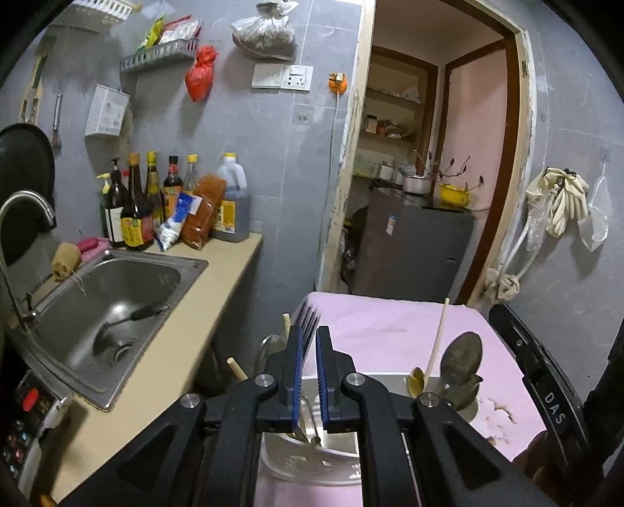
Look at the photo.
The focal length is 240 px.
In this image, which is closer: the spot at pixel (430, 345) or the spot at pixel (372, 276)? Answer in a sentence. Depth-wise, of the spot at pixel (430, 345) and the spot at pixel (372, 276), the nearer is the spot at pixel (430, 345).
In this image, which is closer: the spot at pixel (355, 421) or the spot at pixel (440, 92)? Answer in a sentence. Depth-wise, of the spot at pixel (355, 421) and the spot at pixel (440, 92), the nearer is the spot at pixel (355, 421).
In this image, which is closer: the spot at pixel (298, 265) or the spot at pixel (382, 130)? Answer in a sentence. Depth-wise, of the spot at pixel (298, 265) and the spot at pixel (382, 130), the nearer is the spot at pixel (298, 265).
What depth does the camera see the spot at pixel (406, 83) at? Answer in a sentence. In this image, the depth of the spot at pixel (406, 83) is roughly 1.48 m.
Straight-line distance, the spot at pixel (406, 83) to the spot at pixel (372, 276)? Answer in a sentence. As the crow flies, the spot at pixel (406, 83) to the spot at pixel (372, 276) is 1.73 m.
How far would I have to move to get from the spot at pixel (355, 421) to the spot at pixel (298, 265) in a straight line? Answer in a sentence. In the real scene, the spot at pixel (355, 421) and the spot at pixel (298, 265) are separated by 0.75 m, point to point.
